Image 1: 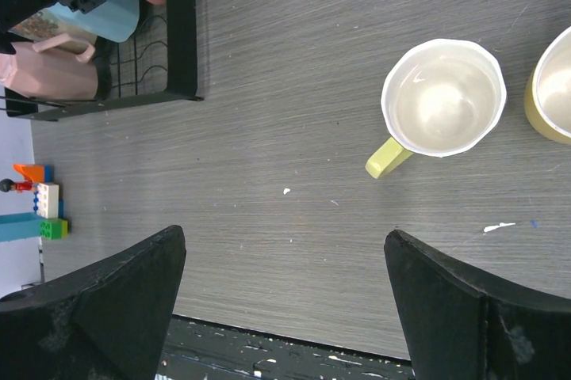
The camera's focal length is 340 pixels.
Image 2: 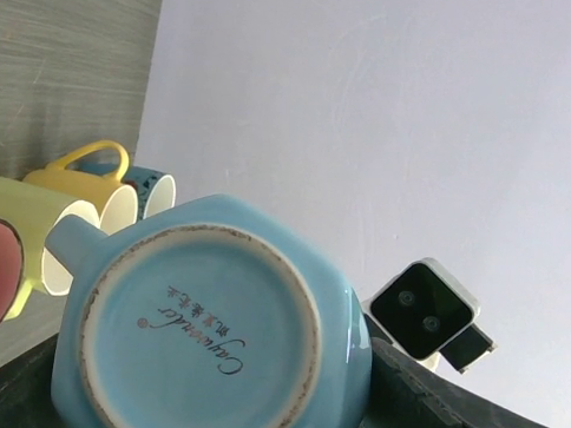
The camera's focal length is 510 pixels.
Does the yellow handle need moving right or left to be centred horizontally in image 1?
left
